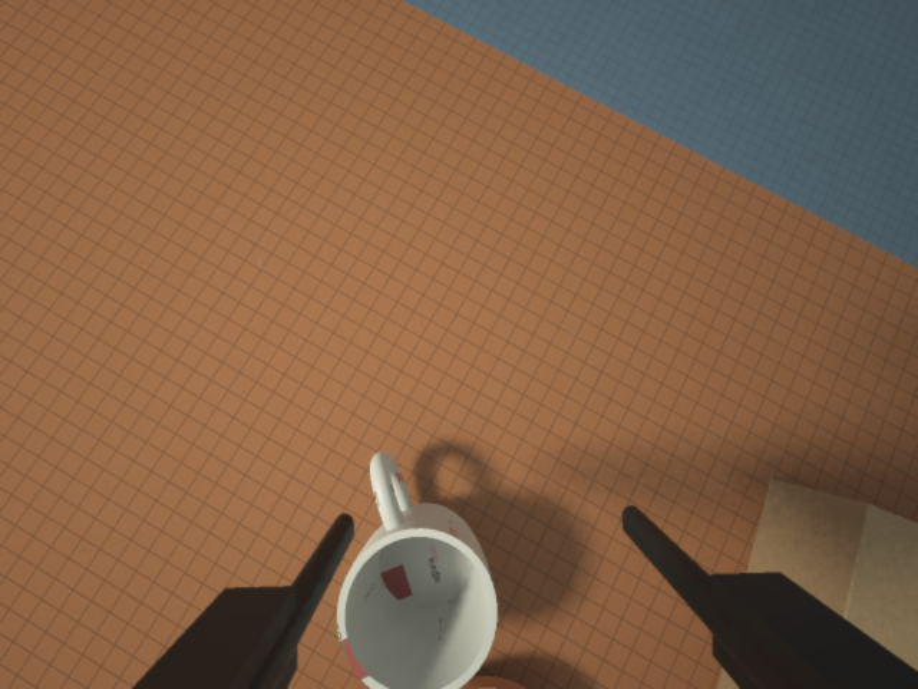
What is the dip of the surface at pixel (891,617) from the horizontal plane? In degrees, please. 0°
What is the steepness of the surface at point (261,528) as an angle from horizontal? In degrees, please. 0°
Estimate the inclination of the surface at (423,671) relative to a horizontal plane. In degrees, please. 89°
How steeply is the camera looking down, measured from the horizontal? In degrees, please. 82°
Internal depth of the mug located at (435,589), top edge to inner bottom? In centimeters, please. 5.7 cm
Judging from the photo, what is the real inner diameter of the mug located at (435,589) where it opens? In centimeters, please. 6.5 cm
